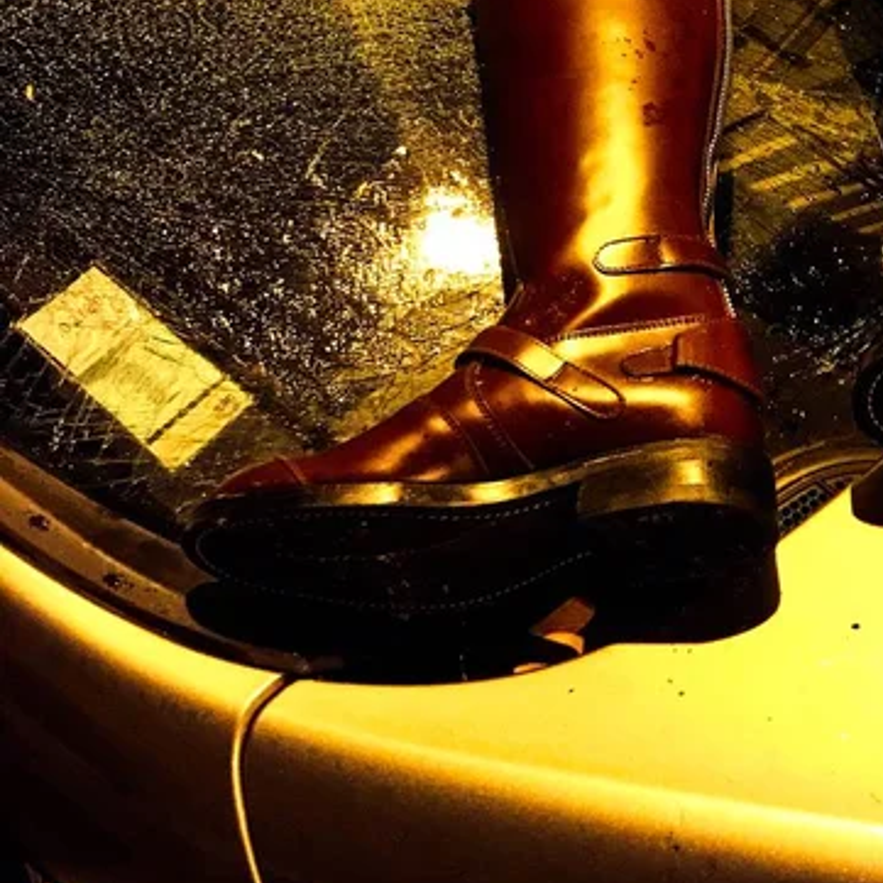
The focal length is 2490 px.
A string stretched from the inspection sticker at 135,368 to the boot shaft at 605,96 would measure 1 ft.
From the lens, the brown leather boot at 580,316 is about 4 ft away.
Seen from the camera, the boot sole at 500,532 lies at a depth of 4 ft.
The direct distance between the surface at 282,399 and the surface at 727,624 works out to 1 ft.
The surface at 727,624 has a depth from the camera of 4 ft.
